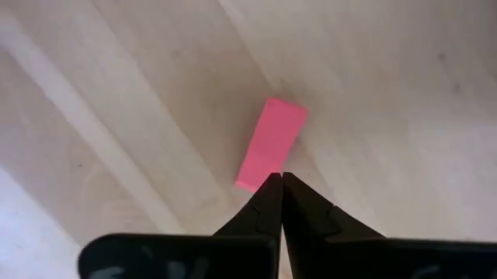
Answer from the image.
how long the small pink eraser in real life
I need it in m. Looks like 0.049 meters.
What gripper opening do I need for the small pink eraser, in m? My estimate is 0.019 meters.
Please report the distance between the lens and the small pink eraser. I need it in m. Estimated at 0.121 meters.
